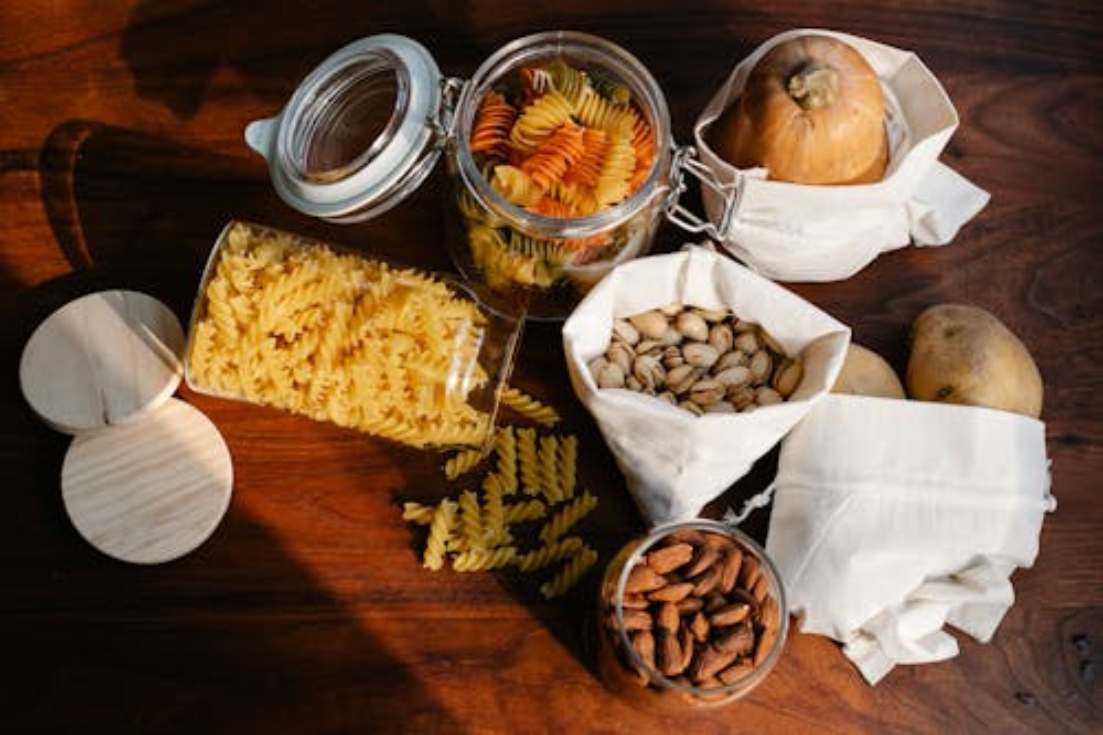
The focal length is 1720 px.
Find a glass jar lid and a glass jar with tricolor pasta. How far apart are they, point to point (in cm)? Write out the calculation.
Glass jar lid: pixel (356, 131), depth ~ 90.8 cm
Glass jar with tricolor pasta: pixel (506, 155), depth ~ 87.4 cm
Gap in the image plane ~ 8.2 cm
Depth gap = 90.8 - 87.4 = 3.4 cm
Distance = sqrt(gap in the image plane**2 + depth gap**2) = sqrt(8.2**2 + 3.4**2) = 8.9 cm
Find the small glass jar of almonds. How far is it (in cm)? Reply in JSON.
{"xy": [689, 616], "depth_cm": 84.2}
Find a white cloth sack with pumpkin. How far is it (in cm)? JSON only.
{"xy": [850, 208], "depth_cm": 90.1}
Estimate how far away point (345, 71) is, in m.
0.896
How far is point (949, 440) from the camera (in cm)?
89.6
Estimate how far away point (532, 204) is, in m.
0.859
